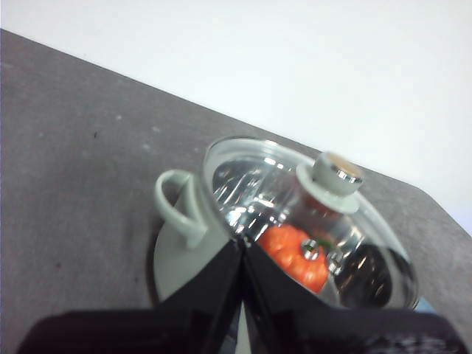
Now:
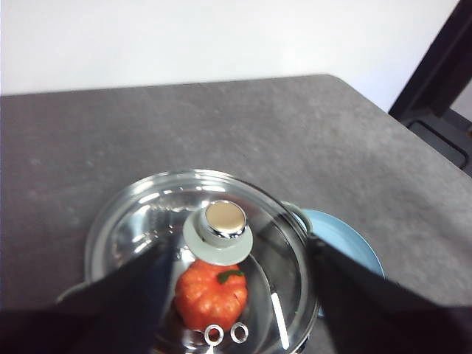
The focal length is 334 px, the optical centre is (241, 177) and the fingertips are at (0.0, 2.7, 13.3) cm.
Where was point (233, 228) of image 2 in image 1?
[349, 172]
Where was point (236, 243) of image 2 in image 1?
[343, 195]
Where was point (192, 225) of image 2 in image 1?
[303, 169]
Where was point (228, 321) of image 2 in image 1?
[305, 285]
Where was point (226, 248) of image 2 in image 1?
[332, 196]
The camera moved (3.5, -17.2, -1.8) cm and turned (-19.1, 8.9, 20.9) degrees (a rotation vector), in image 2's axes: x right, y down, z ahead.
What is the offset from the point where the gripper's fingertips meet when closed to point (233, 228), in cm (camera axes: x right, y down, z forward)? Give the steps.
In image 1: (349, 172)
Lens distortion: small
Without the rotation = (349, 172) rotated by (19.1, -8.9, -20.9) degrees = (271, 29)
Shift in y = 29 - 228 = -199 px
Pixels from centre = 29 - 177 = -148 px
Depth = (focal length * move down - pixels from centre * move ahead) / shift = (334 * (-17.2) - (-148) * (-1.8)) / (-199) = (-5744.8 - 266.4) / (-199) = -6011.2 / (-199) = 30.2 cm
Right of the camera = (x - centre x) * depth / focal length = (233 - 241) * 30.2 / 334 = -0.7 cm
Down from the camera = (y - centre y) * depth / focal length = (228 - 177) * 30.2 / 334 = 4.6 cm
From the fingertips = (right, down, depth) - fingertips = (-0.7, 4.6, 30.2) - (0.0, 2.7, 13.3) = (-0.7, 1.9, 16.9) cm
Between the fingers? no
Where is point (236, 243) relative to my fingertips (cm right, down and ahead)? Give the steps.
In image 1: (343, 195)
Lens distortion: small
Without the rotation = (343, 195) rotated by (19.1, -8.9, -20.9) degrees = (272, 55)
Shift in y = 55 - 243 = -188 px
Pixels from centre = 55 - 177 = -122 px
Depth = (focal length * move down - pixels from centre * move ahead) / shift = (334 * (-17.2) - (-122) * (-1.8)) / (-188) = (-5744.8 - 219.6) / (-188) = -5964.4 / (-188) = 31.7 cm
Right of the camera = (x - centre x) * depth / focal length = (236 - 241) * 31.7 / 334 = -0.5 cm
Down from the camera = (y - centre y) * depth / focal length = (243 - 177) * 31.7 / 334 = 6.3 cm
From the fingertips = (right, down, depth) - fingertips = (-0.5, 6.3, 31.7) - (0.0, 2.7, 13.3) = (-0.5, 3.6, 18.4) cm
Between the fingers? no
